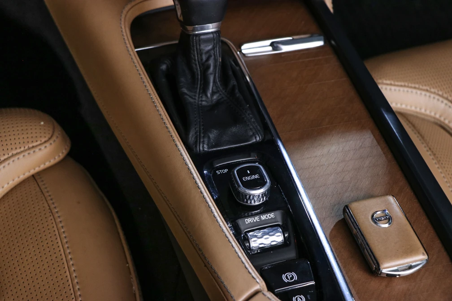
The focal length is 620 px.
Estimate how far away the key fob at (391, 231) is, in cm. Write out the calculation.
Edge pixels: (365, 199), (407, 275)
Actual span ≈ 7.5 cm
Span in pixels = sqrt((407 - 365)^2 + (275 - 199)^2) = 87 px
Distance = focal length * actual span / span in pixels = 620 * 7.5 / 87 = 53.4 cm
